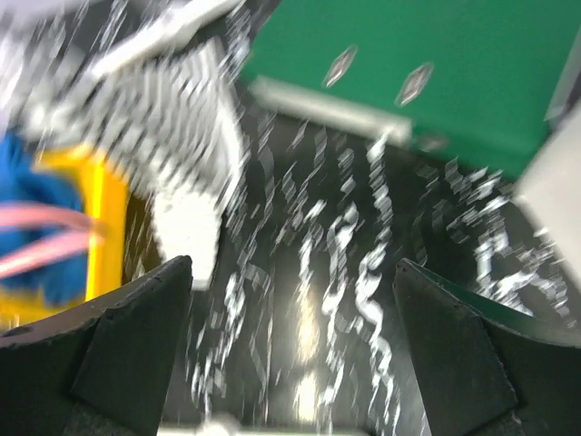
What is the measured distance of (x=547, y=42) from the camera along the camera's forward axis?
12.53 inches

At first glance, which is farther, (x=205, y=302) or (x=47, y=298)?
(x=47, y=298)

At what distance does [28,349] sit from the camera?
61 millimetres

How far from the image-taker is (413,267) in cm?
12.9

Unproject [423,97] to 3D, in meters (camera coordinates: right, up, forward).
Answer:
(0.121, 0.116, 0.331)

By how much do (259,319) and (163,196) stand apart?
0.19 meters

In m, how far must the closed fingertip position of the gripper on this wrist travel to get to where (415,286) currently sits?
0.05

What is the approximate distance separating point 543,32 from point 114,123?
39.3 centimetres

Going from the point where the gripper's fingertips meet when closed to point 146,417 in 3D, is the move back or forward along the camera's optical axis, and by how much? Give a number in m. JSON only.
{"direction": "back", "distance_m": 0.043}

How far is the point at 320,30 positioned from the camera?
1.287 feet

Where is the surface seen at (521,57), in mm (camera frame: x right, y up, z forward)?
(206, 149, 318)

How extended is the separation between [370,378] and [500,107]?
11.53 inches

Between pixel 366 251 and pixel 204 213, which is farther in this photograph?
pixel 204 213

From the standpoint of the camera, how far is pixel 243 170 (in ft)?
1.55

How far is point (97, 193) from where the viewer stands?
0.49 metres

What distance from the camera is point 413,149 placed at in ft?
1.25

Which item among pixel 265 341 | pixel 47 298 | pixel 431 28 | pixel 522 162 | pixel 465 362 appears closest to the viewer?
pixel 465 362

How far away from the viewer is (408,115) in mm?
332

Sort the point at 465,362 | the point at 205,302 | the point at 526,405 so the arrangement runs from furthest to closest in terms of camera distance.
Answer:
the point at 205,302 → the point at 465,362 → the point at 526,405

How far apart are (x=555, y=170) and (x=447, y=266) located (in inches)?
5.92

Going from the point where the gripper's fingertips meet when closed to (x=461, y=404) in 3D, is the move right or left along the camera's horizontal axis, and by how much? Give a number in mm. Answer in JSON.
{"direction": "right", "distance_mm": 45}

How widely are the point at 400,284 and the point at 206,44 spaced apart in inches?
20.37

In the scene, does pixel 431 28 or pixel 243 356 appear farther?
pixel 243 356

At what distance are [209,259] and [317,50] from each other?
281 mm

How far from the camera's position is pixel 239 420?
426 millimetres

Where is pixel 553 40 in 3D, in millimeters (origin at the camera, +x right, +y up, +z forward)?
(234, 164, 317)

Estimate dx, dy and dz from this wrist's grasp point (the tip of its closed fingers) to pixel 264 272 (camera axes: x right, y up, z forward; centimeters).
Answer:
(-3.5, -4.3, 29.2)
